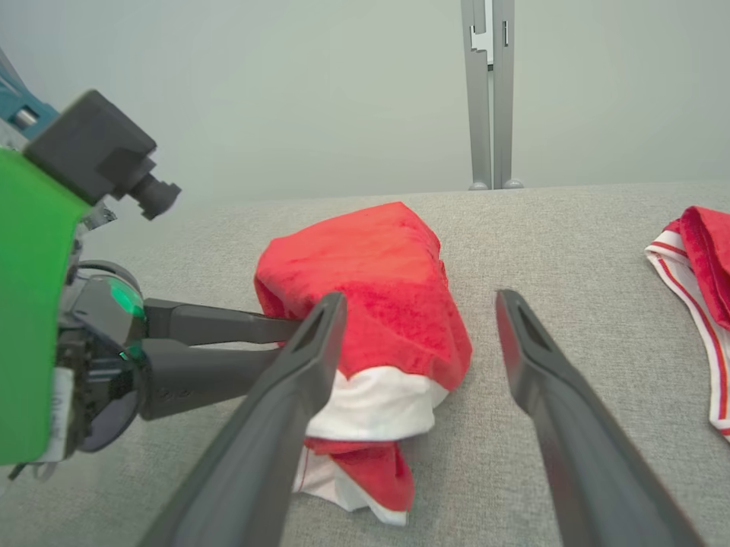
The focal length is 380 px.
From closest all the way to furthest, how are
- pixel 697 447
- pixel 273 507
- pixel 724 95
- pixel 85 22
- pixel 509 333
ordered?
pixel 273 507, pixel 509 333, pixel 697 447, pixel 724 95, pixel 85 22

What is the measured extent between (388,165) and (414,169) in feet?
0.176

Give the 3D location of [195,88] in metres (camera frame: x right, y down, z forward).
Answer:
(-0.333, -0.367, 0.773)

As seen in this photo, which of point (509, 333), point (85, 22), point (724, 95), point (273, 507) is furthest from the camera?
point (85, 22)

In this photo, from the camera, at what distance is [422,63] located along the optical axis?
62.2 centimetres

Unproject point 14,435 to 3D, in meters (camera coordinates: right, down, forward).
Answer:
(-0.097, 0.045, 0.110)

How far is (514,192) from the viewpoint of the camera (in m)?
0.419

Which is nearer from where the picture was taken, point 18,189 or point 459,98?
point 18,189

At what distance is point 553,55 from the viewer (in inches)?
21.85

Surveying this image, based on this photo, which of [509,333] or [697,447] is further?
[697,447]

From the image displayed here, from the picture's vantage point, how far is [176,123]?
840 mm

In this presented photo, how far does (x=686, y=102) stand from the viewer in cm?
53.1

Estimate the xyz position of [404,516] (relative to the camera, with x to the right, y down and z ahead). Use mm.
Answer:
(17, 103, 157)

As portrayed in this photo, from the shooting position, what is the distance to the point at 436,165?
0.728 m

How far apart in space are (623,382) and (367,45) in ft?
2.091

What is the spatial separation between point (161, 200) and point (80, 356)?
0.208 feet

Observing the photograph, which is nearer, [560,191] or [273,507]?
[273,507]

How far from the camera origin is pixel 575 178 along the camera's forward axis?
0.661m

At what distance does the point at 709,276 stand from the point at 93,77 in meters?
1.078

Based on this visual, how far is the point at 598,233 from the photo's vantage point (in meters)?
0.309

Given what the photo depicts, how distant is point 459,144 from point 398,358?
0.619 metres

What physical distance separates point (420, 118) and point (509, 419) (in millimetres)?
603

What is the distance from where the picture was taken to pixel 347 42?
2.088 feet
